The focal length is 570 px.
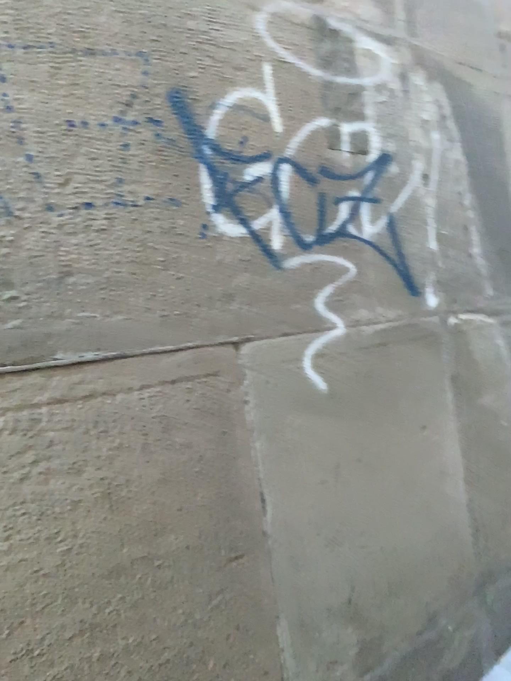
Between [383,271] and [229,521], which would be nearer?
[229,521]

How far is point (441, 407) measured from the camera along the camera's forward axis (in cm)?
184

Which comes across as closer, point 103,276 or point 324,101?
point 103,276

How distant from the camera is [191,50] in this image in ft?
4.26

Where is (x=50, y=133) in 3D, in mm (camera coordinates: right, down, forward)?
(-385, -378, 1074)

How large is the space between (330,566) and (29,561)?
30.7 inches

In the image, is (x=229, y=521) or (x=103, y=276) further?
(x=229, y=521)

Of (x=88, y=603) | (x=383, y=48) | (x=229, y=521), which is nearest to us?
(x=88, y=603)

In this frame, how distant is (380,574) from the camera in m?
1.58

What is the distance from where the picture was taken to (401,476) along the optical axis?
166 centimetres

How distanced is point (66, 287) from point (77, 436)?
279 millimetres

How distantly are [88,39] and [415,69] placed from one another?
1224 mm

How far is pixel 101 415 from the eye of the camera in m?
1.09

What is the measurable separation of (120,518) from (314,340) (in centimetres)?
66

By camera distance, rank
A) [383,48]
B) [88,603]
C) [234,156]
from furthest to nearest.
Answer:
[383,48] → [234,156] → [88,603]

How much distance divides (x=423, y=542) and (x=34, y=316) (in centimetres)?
131

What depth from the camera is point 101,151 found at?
1132mm

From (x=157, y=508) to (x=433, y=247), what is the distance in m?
1.27

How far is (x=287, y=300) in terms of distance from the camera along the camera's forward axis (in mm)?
1421

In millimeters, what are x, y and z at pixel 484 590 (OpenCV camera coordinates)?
(725, 812, 1790)

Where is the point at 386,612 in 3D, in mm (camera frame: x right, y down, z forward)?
(360, 763, 1553)

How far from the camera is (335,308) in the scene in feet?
5.03

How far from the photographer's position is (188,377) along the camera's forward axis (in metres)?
1.22
